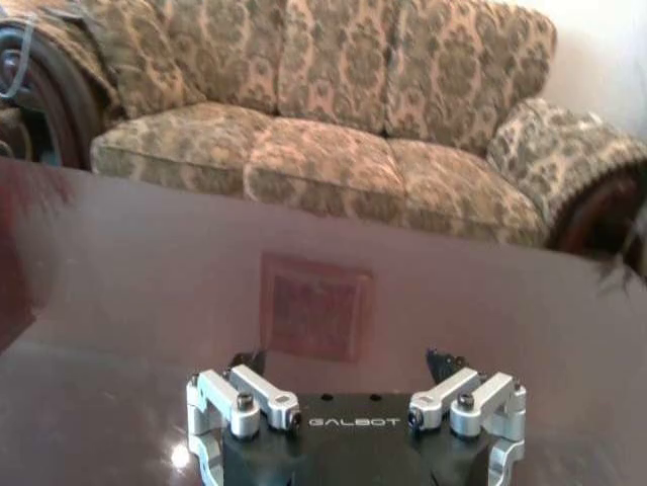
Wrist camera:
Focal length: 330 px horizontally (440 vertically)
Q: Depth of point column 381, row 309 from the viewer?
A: Roughly 55.8 centimeters.
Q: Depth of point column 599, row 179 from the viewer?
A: Roughly 112.4 centimeters.
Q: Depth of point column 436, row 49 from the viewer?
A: Roughly 155.0 centimeters.
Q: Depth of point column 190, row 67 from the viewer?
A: Roughly 157.6 centimeters.
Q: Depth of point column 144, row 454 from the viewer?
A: Roughly 33.2 centimeters.
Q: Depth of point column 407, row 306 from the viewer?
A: Roughly 57.6 centimeters.
